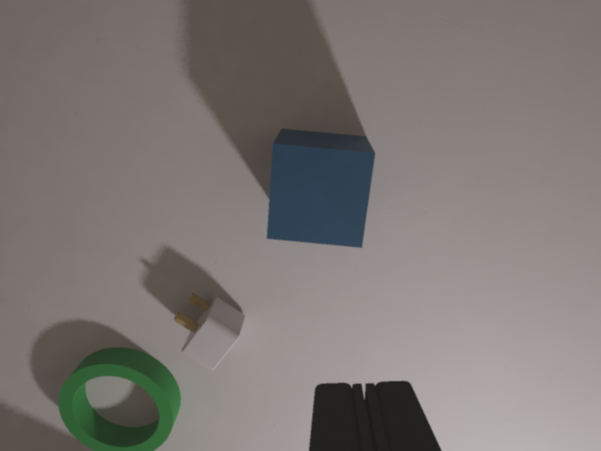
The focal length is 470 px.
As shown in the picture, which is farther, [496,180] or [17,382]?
[17,382]

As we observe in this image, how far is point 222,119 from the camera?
13.45 inches

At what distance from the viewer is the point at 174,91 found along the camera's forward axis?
13.25 inches

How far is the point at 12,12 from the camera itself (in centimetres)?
32.3

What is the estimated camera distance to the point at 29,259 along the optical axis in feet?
1.271

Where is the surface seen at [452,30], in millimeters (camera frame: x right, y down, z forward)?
(101, -130, 315)

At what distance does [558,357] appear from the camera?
39.7cm

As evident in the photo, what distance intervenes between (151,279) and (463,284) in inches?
9.98

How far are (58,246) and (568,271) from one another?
407 millimetres

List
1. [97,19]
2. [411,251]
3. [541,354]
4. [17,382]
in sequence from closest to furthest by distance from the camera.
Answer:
[97,19]
[411,251]
[541,354]
[17,382]

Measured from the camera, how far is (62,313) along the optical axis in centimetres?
40.4

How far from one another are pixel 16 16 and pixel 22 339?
265mm

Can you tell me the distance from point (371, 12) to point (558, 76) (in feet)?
0.443

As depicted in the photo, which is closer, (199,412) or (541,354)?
(541,354)

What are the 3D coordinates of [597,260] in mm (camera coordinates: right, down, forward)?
(230, 27, 366)

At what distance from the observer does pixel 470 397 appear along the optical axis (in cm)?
41.4

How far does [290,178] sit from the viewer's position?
291mm
